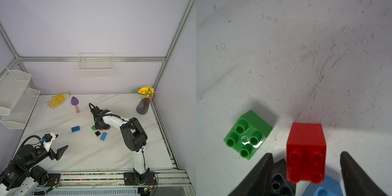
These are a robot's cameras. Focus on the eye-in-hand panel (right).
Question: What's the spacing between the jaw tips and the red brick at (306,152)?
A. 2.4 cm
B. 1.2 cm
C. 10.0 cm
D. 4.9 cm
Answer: B.

